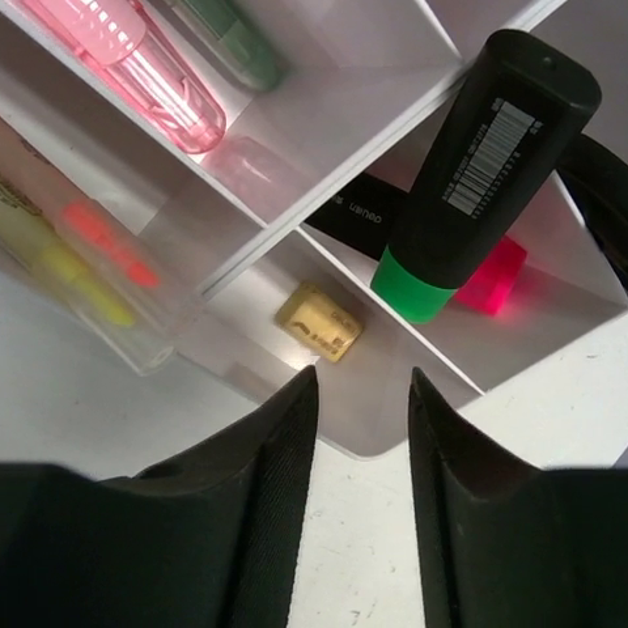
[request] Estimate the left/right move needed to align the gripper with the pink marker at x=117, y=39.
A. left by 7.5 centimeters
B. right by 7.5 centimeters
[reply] A.
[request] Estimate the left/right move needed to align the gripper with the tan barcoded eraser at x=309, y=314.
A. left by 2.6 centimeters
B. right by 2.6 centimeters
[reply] A.
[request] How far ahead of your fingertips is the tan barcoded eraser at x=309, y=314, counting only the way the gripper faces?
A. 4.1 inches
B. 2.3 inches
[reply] B.
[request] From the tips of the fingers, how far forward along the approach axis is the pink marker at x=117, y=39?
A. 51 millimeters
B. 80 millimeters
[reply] B.
